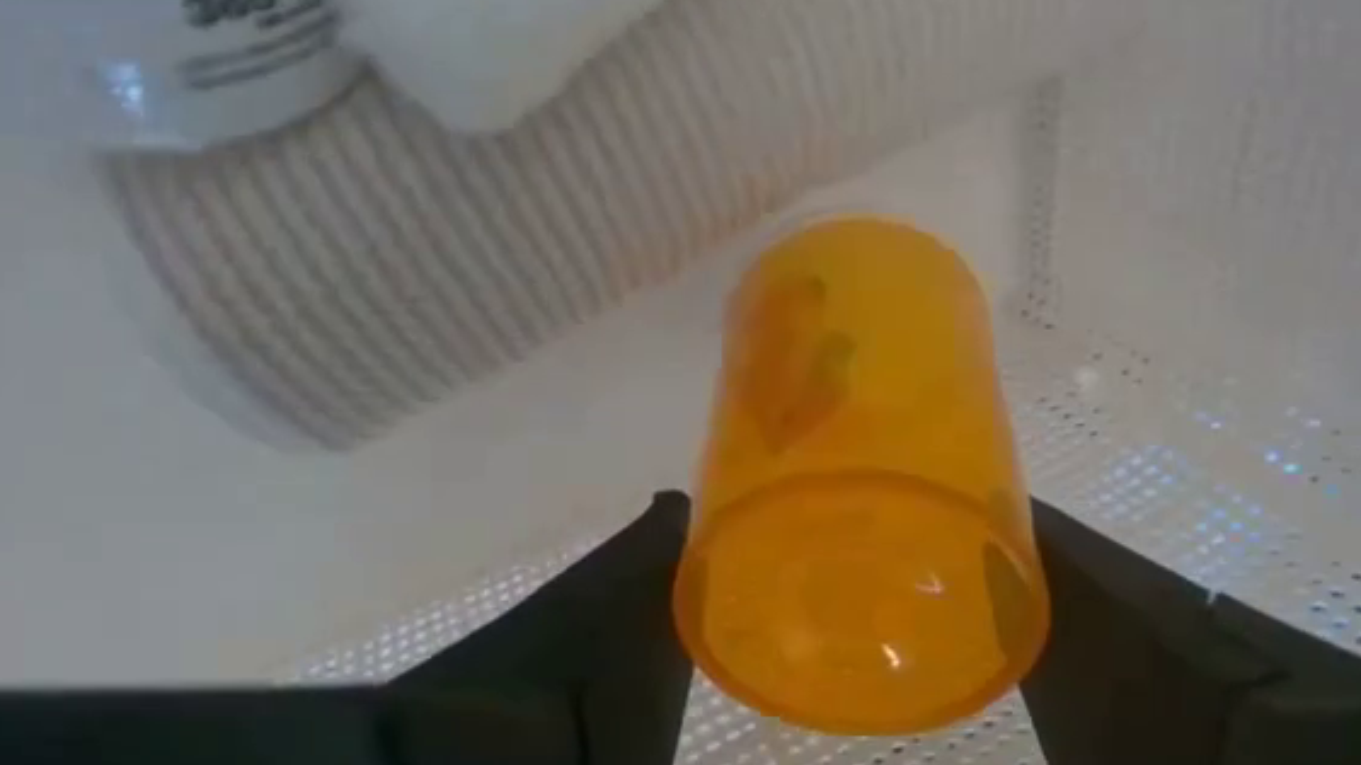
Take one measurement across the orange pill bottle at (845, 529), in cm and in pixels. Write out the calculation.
Actual size ≈ 6.8 cm
Endpoints: (787, 238), (887, 734)
Size in the image = sqrt((887 - 787)^2 + (734 - 238)^2) = 506 px
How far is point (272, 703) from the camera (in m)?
0.035
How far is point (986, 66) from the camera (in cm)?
13.5
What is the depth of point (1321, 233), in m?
0.139
